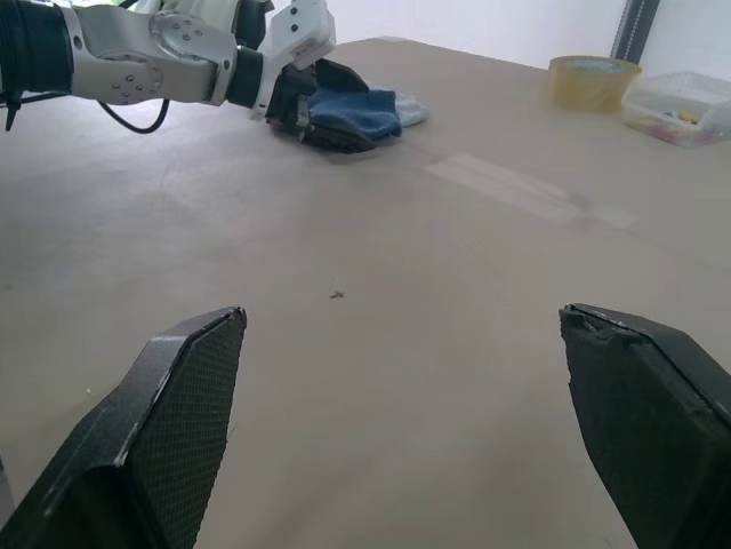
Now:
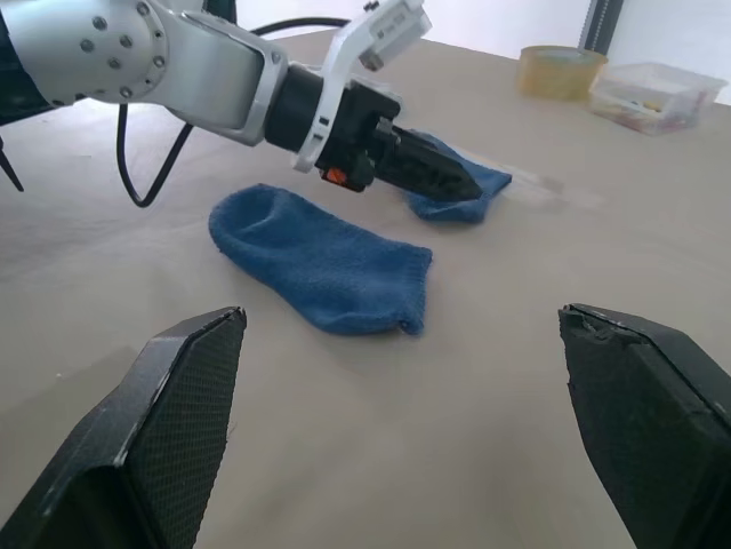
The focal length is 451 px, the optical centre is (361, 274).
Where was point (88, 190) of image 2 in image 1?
[120, 204]
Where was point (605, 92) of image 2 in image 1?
[639, 103]
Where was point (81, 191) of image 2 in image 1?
[113, 205]
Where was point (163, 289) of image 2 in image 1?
[190, 305]
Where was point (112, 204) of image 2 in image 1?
[142, 218]
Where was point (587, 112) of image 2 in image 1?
[619, 124]
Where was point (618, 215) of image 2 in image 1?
[652, 233]
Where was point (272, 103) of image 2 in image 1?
moved
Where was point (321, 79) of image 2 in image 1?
moved
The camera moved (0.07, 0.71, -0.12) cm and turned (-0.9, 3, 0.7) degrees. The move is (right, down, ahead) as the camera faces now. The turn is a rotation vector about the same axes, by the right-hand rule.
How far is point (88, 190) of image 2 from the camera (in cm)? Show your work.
In image 1: (120, 204)
Lens distortion: small
With the camera's turn undone = (120, 204) rotated by (0.9, -3, -0.7) degrees = (87, 198)
Parallax in y = 198 − 190 = 8 px, too small to triangulate
Estimated depth ≈ 35.6 cm
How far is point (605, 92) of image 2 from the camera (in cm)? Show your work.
In image 1: (639, 103)
Lens distortion: small
With the camera's turn undone = (639, 103) rotated by (0.9, -3, -0.7) degrees = (607, 97)
Parallax in y = 97 − 92 = 5 px, too small to triangulate
Estimated depth ≈ 52.5 cm
